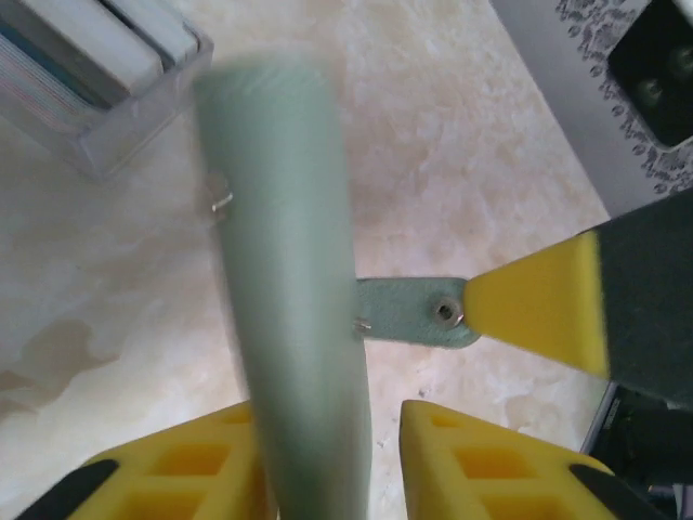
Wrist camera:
[INFO] shallower of pixel column 480, row 73 and pixel column 692, row 195: pixel column 692, row 195
[INFO] depth to pixel column 546, row 420 (cm): 34.7
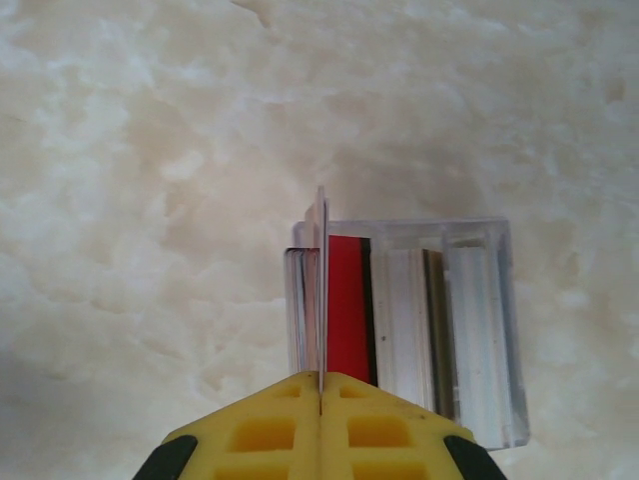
[INFO] shallower of pixel column 546, row 63 and pixel column 448, row 343: pixel column 448, row 343
[INFO] depth to pixel column 373, row 330 (cm): 15.7
